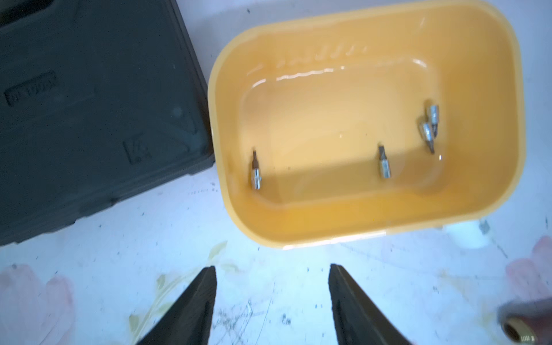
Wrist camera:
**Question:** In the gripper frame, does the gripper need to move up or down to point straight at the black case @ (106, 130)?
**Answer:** Up.

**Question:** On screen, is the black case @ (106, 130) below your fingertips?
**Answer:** No.

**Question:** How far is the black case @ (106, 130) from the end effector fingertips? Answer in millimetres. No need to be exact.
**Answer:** 159 mm.

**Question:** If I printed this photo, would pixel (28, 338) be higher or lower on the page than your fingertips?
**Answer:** Lower.

